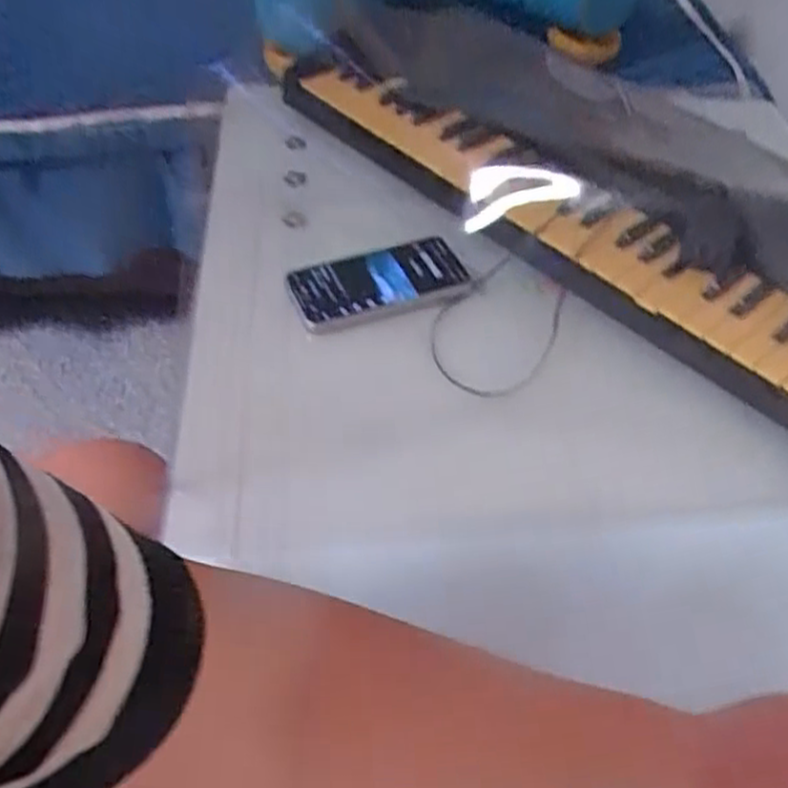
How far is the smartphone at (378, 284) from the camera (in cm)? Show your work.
Opposite edges: (294, 303), (461, 261)
Actual size across the line of sight ≈ 15.3 cm
Size in pixels = √((461 − 294)² + (303 − 261)²) = 172 px
Focal length ≈ 760 px
Distance from the camera = focal length × actual size ÷ size in pixels = 760 × 15.3 ÷ 172 = 67.6 cm
